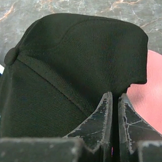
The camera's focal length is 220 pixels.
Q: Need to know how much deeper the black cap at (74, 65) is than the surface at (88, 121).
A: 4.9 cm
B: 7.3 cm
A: B: 7.3 cm
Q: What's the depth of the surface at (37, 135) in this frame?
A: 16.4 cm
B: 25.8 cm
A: A: 16.4 cm
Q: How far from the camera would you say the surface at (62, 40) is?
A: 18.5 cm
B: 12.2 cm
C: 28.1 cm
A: A: 18.5 cm
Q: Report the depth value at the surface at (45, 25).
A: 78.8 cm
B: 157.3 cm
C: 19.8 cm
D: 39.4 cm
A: C: 19.8 cm
